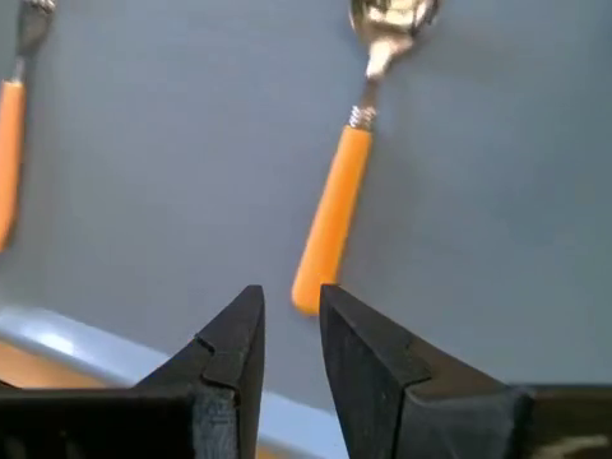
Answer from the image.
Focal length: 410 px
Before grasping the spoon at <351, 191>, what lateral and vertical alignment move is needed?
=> Right 0.036 metres, then up 0.001 metres
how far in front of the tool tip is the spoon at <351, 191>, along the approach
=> 0.103 metres
